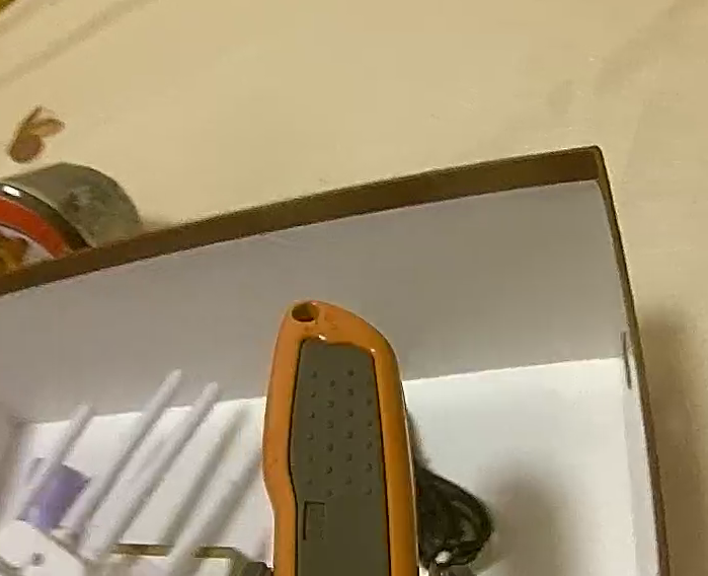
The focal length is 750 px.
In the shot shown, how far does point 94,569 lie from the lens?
26.2cm

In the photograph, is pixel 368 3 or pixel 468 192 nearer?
pixel 468 192

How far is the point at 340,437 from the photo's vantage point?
0.498ft

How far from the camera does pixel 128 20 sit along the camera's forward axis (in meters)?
0.780

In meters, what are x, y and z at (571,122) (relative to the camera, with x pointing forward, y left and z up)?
(0.436, -0.129, 0.102)

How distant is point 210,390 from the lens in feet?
1.205

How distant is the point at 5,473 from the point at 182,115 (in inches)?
12.73

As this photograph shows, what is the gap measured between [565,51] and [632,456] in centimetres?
30.7

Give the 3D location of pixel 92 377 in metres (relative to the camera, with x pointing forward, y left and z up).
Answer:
(0.371, 0.134, -0.043)

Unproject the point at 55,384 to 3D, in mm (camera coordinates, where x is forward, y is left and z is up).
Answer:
(379, 159, -48)

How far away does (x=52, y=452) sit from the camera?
0.363m

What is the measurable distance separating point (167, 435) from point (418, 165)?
0.711 feet

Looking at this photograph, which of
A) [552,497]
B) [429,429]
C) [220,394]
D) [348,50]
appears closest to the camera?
[552,497]

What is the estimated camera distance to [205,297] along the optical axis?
0.313 meters

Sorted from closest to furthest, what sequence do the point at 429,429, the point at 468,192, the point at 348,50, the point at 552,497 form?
1. the point at 468,192
2. the point at 552,497
3. the point at 429,429
4. the point at 348,50

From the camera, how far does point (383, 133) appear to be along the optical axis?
0.491 metres

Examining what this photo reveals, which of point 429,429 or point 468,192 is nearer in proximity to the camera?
point 468,192

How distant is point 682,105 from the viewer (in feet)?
1.355

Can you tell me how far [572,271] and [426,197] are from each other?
0.064 meters

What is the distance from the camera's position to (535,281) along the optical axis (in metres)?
0.286

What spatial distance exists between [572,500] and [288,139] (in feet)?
1.083

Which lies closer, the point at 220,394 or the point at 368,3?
the point at 220,394
